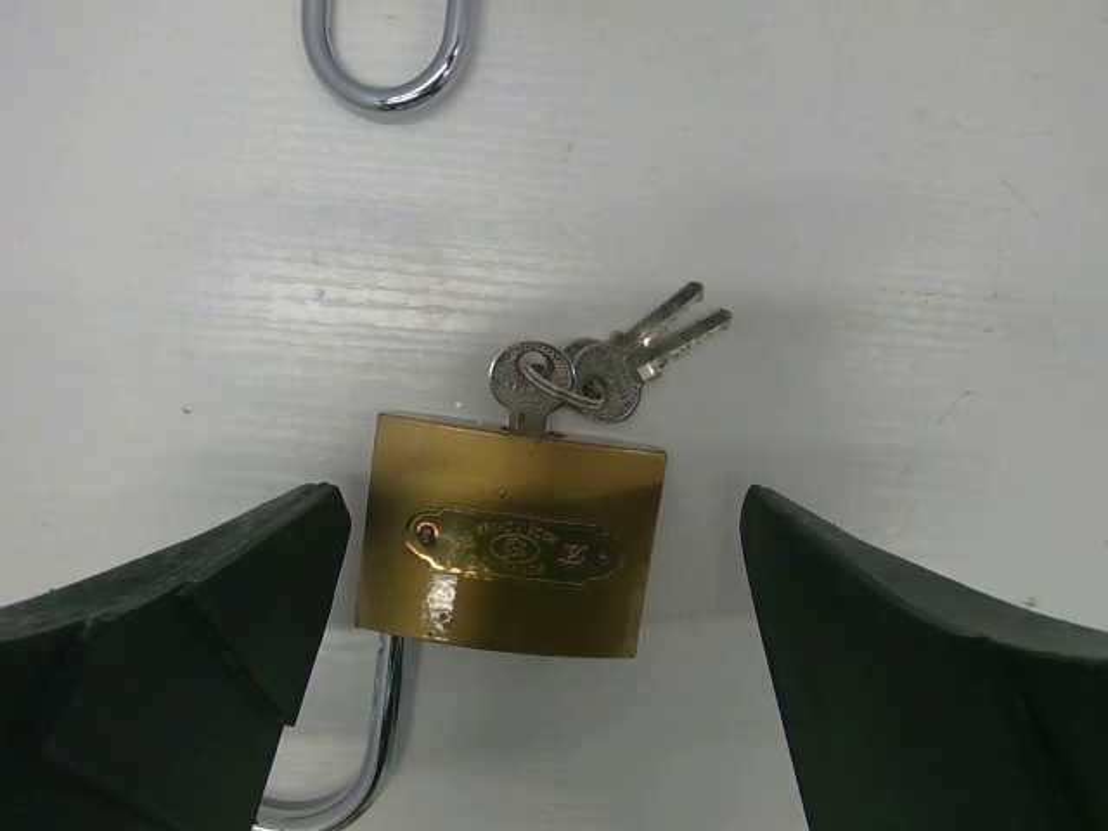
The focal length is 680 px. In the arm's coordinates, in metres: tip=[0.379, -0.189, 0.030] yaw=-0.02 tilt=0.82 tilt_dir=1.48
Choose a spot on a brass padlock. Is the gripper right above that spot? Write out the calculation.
Brass padlock: pixel (511, 539)
Going straight down, the gripper lands at: (540, 493)
Gap right in the image ≈ -0.007 m
Gap up in the image ≈ -0.010 m
Image right, in the arm's axes = (cos(yaw), sin(yaw)) = (cos(-0.02), sin(-0.02)) = (1.000, -0.020)
Image up, in the arm's axes = (-sin(yaw), cos(yaw)) = (0.020, 1.000)
Move = gap right × image right + gap up × image up = -0.007 × (1.000, -0.020) + (-0.010) × (0.020, 1.000) = (-0.007, -0.010) m
Goal = tip + move = (0.379, -0.189) + (-0.007, -0.010) = (0.372, -0.199) m
Distance to move = √((-0.007)² + (-0.010)²) = 0.012 m
Lined up (within 0.02 m)? 0.012 < 0.02, so yes
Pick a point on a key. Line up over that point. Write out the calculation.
Key: pixel (528, 386)
Going straight down, the gripper lands at: (540, 493)
Gap right in the image ≈ -0.002 m
Gap up in the image ≈ 0.024 m
Image right, in the arm's axes = (cos(yaw), sin(yaw)) = (cos(-0.02), sin(-0.02)) = (1.000, -0.020)
Image up, in the arm's axes = (-sin(yaw), cos(yaw)) = (0.020, 1.000)
Move = gap right × image right + gap up × image up = -0.002 × (1.000, -0.020) + 0.024 × (0.020, 1.000) = (-0.002, 0.024) m
Goal = tip + move = (0.379, -0.189) + (-0.002, 0.024) = (0.377, -0.165) m
Distance to move = √((-0.002)² + 0.024²) = 0.024 m
Lined up already (within 0.02 m)? 0.024 ≥ 0.02, so no
